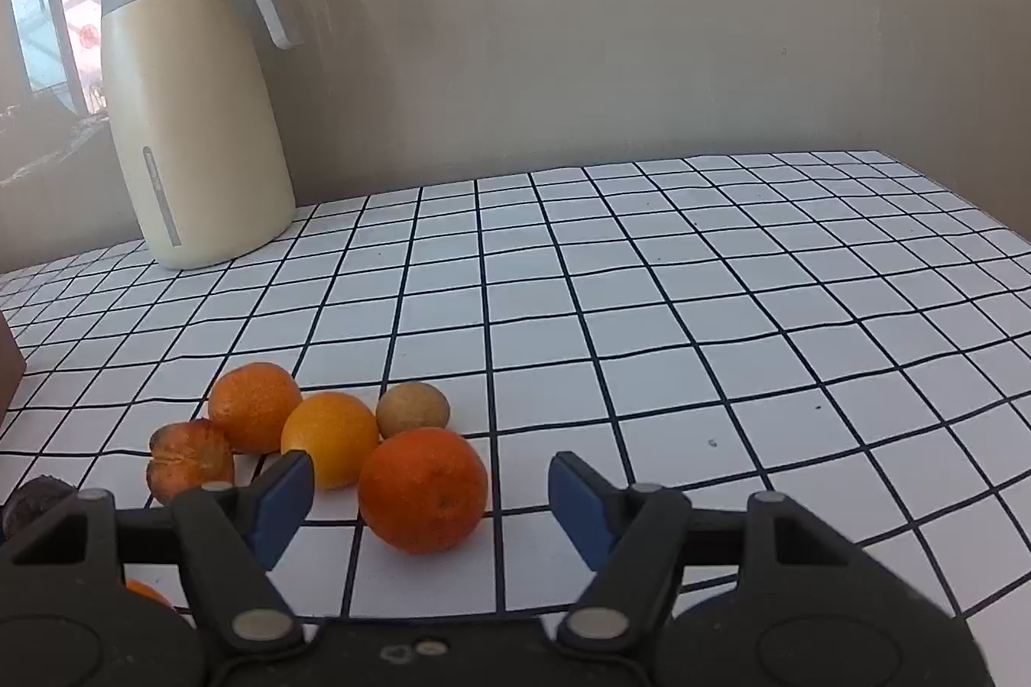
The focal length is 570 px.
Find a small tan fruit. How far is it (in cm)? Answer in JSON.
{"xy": [413, 410], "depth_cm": 20.6}
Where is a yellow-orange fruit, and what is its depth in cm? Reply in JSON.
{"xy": [330, 439], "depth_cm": 19.1}
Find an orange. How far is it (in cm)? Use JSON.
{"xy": [424, 489], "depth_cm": 15.8}
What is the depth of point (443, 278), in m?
0.34
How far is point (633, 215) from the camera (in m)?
0.37
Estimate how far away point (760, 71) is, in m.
0.43
